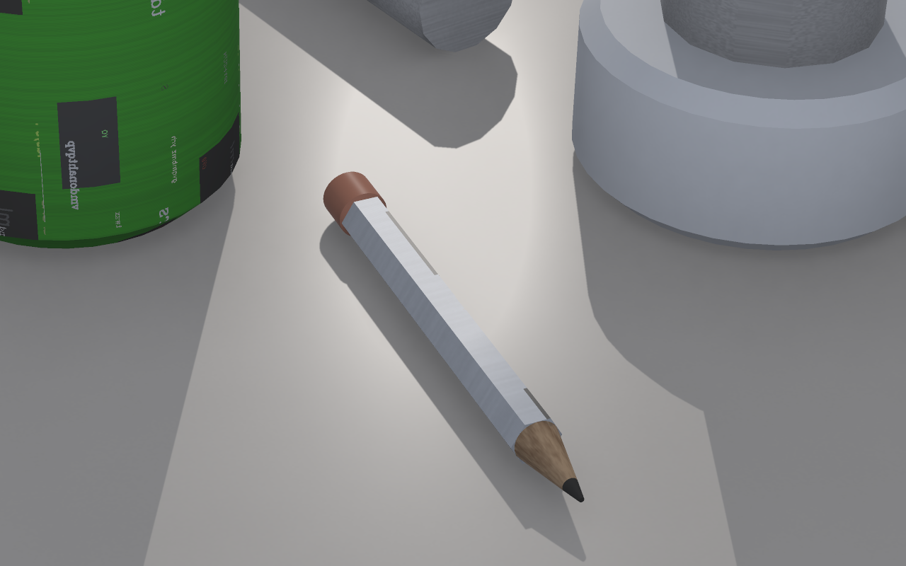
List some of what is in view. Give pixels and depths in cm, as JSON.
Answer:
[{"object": "pencil", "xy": [451, 330], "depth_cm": 49.4}]

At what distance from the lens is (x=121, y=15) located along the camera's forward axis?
495 millimetres

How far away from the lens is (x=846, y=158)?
1.706 ft

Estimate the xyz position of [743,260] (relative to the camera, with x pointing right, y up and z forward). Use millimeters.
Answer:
(57, 5, 532)

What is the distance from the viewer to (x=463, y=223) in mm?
539

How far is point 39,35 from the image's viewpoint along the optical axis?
0.493m

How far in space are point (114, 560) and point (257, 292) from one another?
81 mm

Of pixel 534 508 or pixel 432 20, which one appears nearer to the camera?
pixel 534 508

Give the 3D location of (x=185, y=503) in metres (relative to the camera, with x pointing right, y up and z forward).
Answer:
(-0.046, -0.038, 0.465)

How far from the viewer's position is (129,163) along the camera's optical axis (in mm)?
513

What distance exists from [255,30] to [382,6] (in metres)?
0.029

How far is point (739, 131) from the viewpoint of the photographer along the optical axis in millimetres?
516

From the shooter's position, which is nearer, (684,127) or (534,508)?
(534,508)

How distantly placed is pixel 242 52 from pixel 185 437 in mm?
136

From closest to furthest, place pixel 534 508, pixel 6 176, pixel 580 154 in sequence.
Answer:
pixel 534 508 → pixel 6 176 → pixel 580 154

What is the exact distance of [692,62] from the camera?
20.67 inches

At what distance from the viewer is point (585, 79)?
0.541m

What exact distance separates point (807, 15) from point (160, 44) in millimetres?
124
